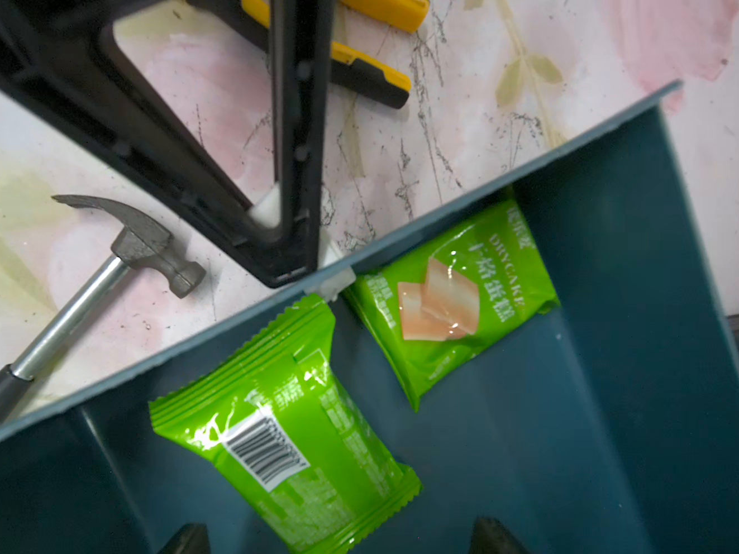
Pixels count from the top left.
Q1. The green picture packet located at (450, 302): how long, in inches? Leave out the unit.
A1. 2.6

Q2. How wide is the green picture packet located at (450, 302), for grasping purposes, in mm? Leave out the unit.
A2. 42

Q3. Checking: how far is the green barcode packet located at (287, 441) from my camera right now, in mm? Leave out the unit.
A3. 103

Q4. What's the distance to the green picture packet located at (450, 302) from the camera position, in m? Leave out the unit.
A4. 0.130

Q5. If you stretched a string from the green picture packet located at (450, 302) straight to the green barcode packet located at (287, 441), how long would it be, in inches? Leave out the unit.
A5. 2.8

